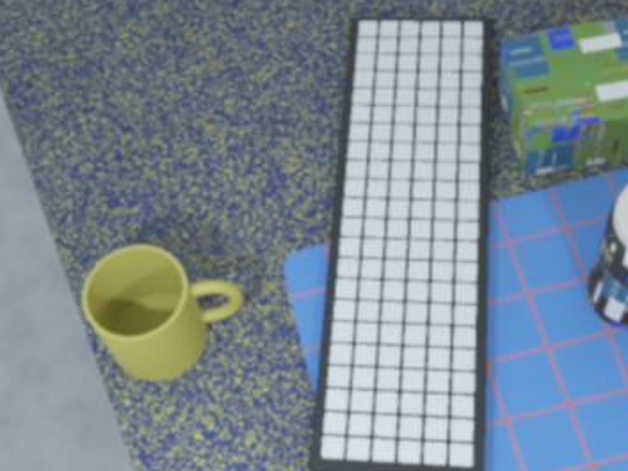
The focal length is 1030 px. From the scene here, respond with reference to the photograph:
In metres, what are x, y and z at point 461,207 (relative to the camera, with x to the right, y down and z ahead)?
(0.122, -0.023, 0.854)

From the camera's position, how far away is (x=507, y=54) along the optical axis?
868 millimetres

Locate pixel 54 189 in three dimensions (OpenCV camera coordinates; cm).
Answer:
(-23.2, -4.1, 92.2)

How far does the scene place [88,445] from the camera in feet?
4.748

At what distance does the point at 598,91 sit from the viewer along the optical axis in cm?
84.1

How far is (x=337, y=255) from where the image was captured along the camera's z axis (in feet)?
2.775

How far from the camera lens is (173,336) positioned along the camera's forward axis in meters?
0.771

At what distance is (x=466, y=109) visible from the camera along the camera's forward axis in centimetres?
90.1

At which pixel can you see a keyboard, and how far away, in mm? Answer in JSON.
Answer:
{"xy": [408, 256], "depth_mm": 839}

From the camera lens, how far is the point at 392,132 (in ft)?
2.954

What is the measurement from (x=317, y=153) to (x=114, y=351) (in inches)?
10.20

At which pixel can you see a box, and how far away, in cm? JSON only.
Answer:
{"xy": [616, 89], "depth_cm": 84.0}

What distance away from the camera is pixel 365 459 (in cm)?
75.6
